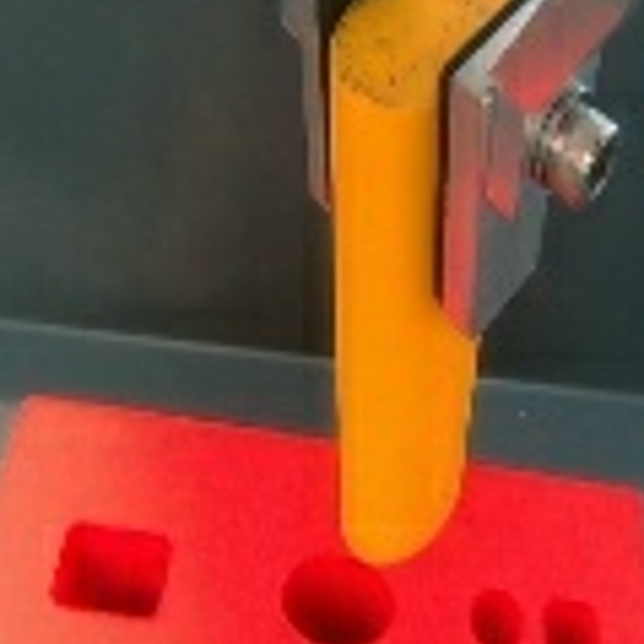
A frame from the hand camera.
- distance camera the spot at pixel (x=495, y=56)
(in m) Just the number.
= 0.113
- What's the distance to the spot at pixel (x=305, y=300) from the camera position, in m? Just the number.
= 0.379
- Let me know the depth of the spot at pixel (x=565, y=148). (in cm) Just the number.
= 11.0
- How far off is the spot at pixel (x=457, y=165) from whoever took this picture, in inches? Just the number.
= 4.8
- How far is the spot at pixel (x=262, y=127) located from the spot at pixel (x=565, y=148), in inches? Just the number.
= 9.7
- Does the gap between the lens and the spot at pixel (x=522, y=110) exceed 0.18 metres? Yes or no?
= no
